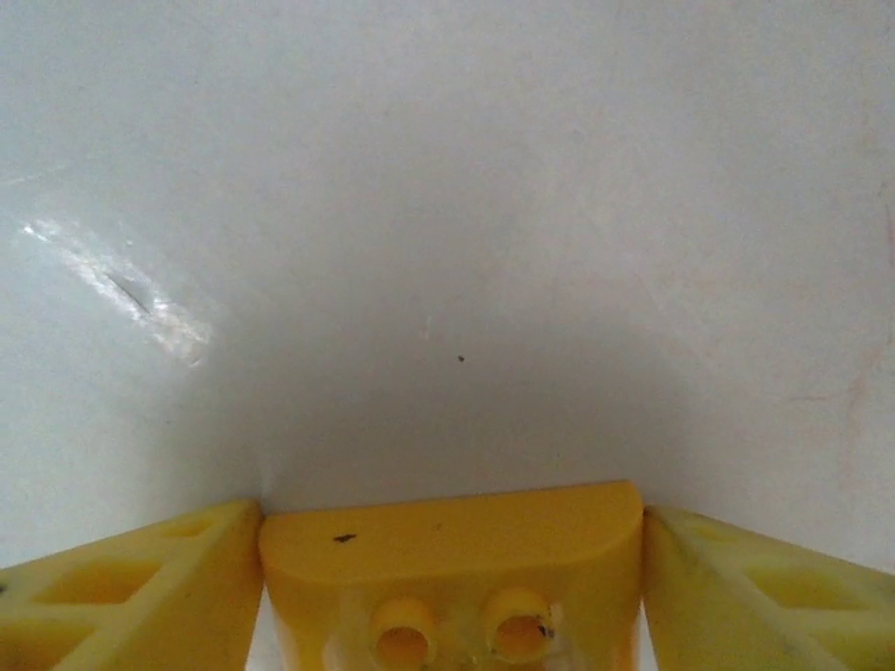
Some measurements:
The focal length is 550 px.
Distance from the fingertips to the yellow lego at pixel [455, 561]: 0.015m.
